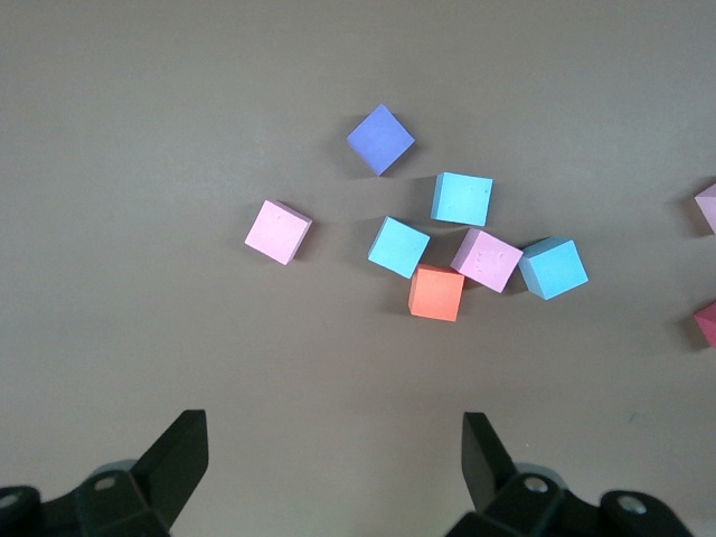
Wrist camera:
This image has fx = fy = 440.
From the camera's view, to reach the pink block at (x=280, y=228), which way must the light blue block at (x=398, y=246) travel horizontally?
left
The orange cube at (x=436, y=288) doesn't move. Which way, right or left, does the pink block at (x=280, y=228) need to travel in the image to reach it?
right
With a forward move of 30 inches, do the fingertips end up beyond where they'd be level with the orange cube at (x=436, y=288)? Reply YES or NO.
YES
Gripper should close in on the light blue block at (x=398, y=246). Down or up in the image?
up
